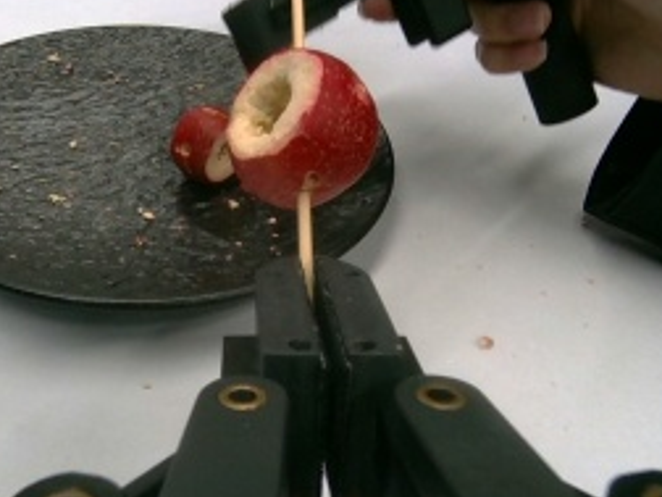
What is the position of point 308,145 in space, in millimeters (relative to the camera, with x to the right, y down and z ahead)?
(-4, -19, 106)

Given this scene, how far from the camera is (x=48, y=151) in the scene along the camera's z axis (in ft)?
0.75

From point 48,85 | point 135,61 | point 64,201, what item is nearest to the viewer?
point 64,201

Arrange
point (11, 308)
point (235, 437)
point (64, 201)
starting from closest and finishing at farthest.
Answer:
point (235, 437) → point (11, 308) → point (64, 201)

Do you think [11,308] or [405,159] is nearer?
[11,308]

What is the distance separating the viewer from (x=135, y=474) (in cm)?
14.8

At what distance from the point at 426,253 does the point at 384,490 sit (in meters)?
0.17

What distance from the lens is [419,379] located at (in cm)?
7.5

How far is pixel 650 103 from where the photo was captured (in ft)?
0.92

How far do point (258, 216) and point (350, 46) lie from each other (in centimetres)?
21.6

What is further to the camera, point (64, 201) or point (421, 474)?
point (64, 201)

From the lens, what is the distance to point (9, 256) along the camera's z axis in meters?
0.17

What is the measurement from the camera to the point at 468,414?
0.07m

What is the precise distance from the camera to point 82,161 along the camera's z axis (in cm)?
23.1

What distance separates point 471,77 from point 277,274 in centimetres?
31.8

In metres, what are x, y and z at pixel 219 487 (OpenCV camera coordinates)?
(-0.011, 0.024, 0.054)

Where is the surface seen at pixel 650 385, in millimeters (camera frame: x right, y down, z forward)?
(109, 47, 211)

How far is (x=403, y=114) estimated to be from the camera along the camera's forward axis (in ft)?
1.09

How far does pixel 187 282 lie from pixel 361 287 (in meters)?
0.10

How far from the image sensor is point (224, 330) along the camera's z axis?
19.2 centimetres

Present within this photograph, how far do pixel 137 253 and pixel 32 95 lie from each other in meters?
0.12

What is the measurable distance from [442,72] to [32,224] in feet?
0.92
